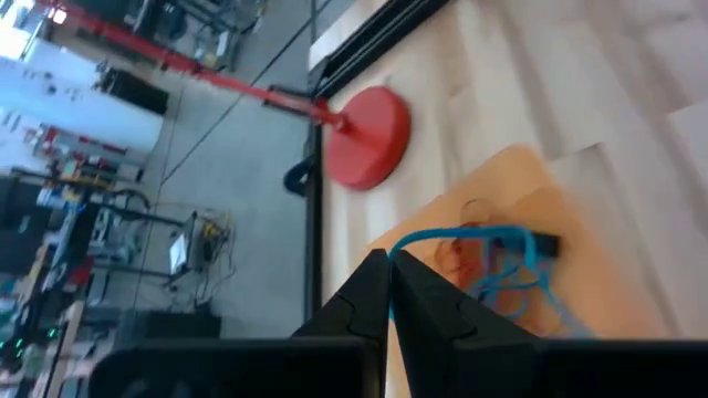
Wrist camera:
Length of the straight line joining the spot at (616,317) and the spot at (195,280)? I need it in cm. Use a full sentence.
The spot at (616,317) and the spot at (195,280) sit about 328.0 cm from each other.

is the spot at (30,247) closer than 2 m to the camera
No.

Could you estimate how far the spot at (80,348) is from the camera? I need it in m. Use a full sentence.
Looking through the camera, the spot at (80,348) is about 2.365 m away.

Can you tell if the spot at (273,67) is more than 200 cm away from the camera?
Yes.

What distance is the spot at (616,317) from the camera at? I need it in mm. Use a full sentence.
The distance between the lens and the spot at (616,317) is 248 mm.

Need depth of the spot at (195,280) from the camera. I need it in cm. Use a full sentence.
Relative to the camera, the spot at (195,280) sits at a depth of 306.5 cm.

